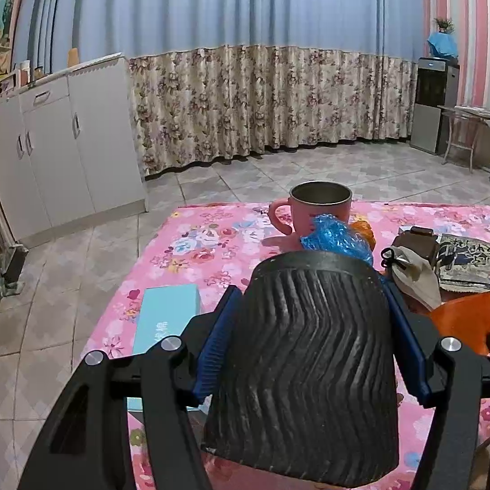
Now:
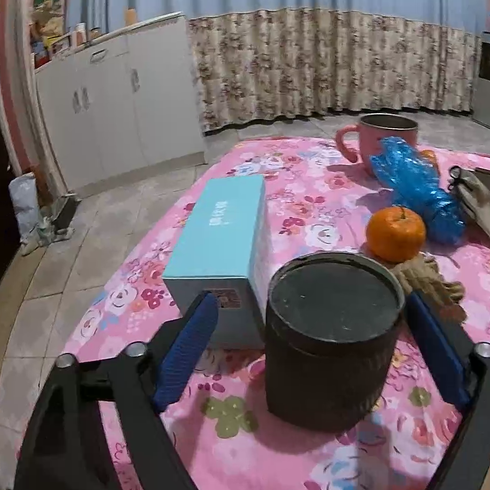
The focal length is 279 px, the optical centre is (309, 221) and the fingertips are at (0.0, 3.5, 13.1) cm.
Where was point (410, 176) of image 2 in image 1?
[342, 256]
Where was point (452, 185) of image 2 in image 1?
[386, 264]
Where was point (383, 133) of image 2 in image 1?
[316, 209]
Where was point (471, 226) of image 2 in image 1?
[407, 296]
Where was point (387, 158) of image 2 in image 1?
[319, 240]
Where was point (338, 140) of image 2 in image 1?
[272, 213]
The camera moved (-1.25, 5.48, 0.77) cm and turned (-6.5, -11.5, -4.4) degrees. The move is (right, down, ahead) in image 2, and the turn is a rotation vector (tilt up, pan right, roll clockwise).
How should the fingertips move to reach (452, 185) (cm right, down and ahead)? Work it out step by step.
Same point in image 1: (386, 264)
Lens distortion: too large to triangulate
Depth ≈ 23.6 cm
Right of the camera ≈ 13.4 cm
Down from the camera ≈ -3.3 cm
From the fingertips = (right, down, depth) - fingertips = (13.4, -3.3, 23.6) - (0.0, 3.5, 13.1) = (13.4, -6.8, 10.5) cm
If I closed now, would that point be between the fingertips? no
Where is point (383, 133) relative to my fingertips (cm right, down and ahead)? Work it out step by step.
Same point in image 1: (316, 209)
Lens distortion: too large to triangulate
Depth ≈ 30.3 cm
Right of the camera ≈ 8.6 cm
Down from the camera ≈ -10.2 cm
From the fingertips = (right, down, depth) - fingertips = (8.6, -10.2, 30.3) - (0.0, 3.5, 13.1) = (8.6, -13.7, 17.2) cm
If I closed now, would that point be between the fingertips? no
